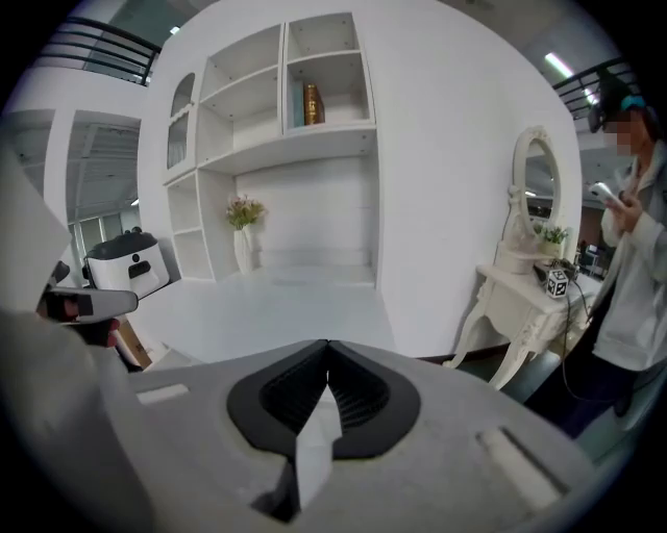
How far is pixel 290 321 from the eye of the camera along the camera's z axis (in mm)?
390

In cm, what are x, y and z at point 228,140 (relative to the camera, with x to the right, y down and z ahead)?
(-53.1, -64.2, 60.0)

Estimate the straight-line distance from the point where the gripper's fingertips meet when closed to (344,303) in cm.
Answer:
36.6

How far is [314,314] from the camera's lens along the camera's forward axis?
414mm

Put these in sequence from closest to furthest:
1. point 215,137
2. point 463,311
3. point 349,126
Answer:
point 349,126 < point 215,137 < point 463,311

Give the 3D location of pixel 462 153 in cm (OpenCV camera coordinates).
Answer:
(60.7, -51.6, 51.7)

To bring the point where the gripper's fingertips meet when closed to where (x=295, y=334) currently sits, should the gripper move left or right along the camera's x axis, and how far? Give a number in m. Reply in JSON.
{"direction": "left", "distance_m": 0.077}

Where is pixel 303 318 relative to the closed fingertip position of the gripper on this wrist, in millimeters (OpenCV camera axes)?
(-67, 90, 296)

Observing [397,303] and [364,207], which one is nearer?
[364,207]

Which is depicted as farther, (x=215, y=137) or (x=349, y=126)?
(x=215, y=137)

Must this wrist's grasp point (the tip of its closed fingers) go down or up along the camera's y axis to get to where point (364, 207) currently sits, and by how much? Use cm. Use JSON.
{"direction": "up", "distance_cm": 30.5}

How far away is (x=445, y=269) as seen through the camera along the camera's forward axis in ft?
2.331

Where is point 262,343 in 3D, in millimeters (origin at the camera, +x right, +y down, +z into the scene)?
(-155, 176, 314)

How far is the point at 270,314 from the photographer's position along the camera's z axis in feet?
1.362

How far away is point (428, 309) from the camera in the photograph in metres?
0.798

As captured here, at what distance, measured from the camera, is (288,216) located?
2.410ft

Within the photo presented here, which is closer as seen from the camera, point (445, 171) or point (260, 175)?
point (445, 171)

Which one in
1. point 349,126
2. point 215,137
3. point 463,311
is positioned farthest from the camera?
point 463,311

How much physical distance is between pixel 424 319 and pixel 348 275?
0.583 m

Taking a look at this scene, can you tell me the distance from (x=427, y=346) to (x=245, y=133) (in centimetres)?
164.9

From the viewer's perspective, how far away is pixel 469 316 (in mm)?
721

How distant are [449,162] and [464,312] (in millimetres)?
838

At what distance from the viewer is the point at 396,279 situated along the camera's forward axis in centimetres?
76.3

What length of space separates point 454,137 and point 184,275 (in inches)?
59.59

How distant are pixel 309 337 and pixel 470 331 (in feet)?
3.318

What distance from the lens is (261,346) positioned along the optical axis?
305 mm

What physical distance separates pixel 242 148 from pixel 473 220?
3.423ft
